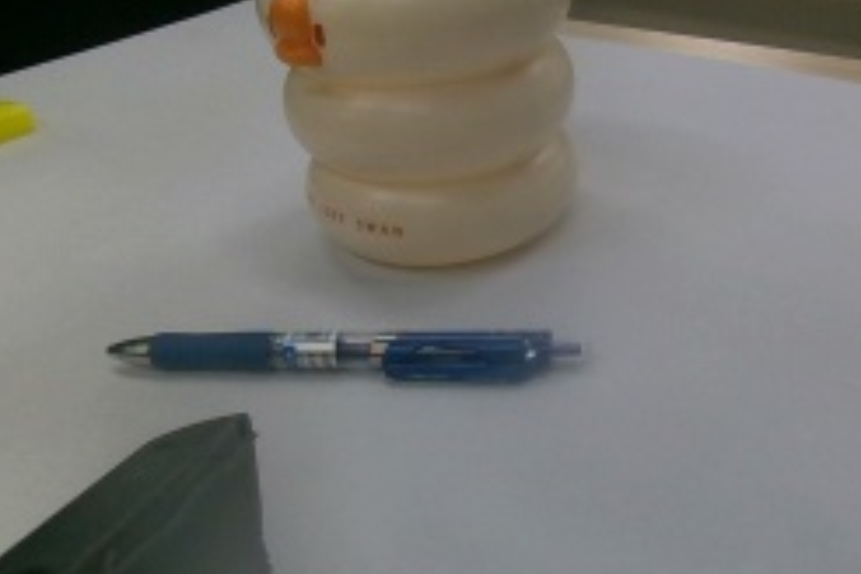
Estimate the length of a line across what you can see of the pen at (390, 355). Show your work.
Physical span ≈ 14.7 cm
Endpoints: (113, 355), (579, 355)
Span in the image = 579 − 113 = 466 px
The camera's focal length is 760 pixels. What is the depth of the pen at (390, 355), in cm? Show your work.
Depth = focal length × physical span / span in the image = 760 × 14.7 / 466 = 24.0 cm
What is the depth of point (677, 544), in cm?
17.4
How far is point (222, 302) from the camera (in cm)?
26.6
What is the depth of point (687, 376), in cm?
21.9
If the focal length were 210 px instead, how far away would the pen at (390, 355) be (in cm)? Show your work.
Depth = focal length × physical span / span in the image = 210 × 14.7 / 466 = 6.6 cm
